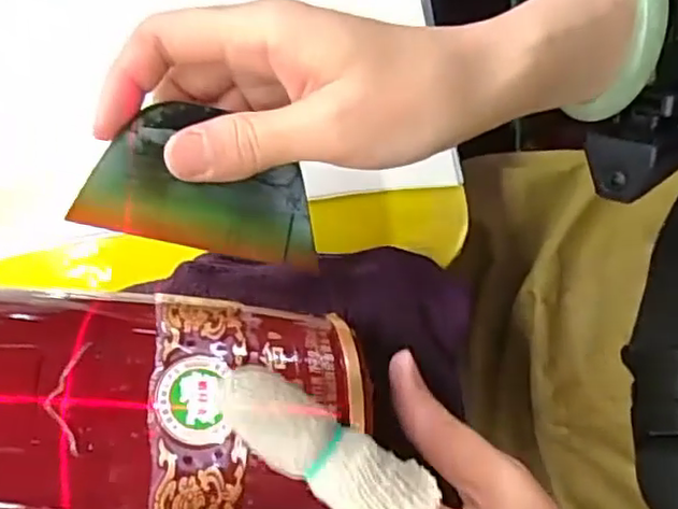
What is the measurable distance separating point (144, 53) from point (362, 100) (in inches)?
3.19

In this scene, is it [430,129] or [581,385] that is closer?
[430,129]

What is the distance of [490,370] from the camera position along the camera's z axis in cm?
41.2

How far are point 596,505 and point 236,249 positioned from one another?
0.234 meters

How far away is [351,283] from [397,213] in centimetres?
6.2

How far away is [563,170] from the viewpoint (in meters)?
0.461

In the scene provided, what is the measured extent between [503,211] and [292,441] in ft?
0.920

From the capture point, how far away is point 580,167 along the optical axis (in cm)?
46.5

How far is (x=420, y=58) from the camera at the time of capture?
0.239 m

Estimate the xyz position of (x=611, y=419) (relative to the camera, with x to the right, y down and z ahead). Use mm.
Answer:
(141, 85, 356)

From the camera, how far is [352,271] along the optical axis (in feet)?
0.946

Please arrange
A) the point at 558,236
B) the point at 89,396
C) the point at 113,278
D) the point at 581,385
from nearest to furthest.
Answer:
the point at 89,396
the point at 113,278
the point at 581,385
the point at 558,236

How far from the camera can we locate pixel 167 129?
0.832 feet

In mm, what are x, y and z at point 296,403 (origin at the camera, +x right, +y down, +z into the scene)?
(-12, 43, 196)

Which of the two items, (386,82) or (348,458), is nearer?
(348,458)

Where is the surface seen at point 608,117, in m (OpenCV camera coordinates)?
(0.118, -0.060, 0.302)

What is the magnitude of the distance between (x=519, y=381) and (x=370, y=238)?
0.153 m

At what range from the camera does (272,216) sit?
25.5 centimetres

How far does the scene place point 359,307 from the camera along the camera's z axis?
27.8 cm

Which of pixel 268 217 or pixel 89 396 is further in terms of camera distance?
pixel 268 217

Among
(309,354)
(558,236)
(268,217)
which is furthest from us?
(558,236)

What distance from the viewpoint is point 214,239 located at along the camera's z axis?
25.0 centimetres
